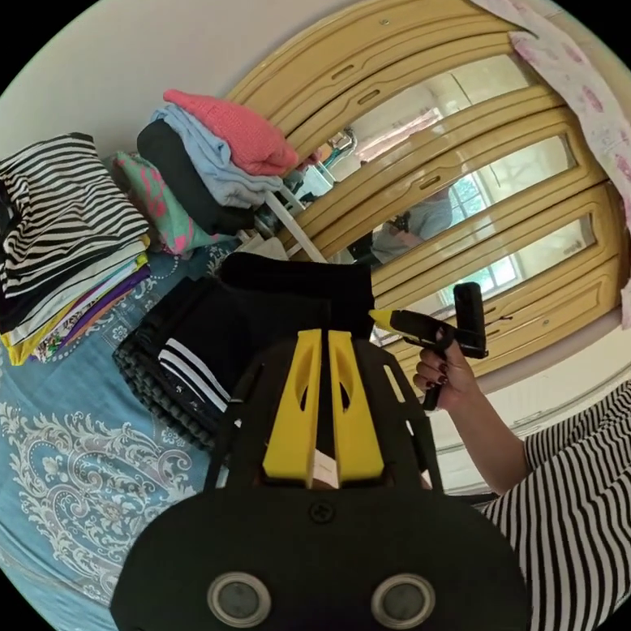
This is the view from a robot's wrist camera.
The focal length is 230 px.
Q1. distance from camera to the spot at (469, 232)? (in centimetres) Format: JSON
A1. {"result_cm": 75}

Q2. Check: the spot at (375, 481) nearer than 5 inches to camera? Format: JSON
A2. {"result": true}

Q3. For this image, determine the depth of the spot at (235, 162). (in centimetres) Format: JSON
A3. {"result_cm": 50}

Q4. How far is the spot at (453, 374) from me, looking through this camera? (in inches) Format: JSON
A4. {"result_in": 10}

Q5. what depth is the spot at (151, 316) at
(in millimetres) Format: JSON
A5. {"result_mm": 375}

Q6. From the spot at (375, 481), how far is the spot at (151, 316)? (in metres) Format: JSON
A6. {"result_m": 0.47}

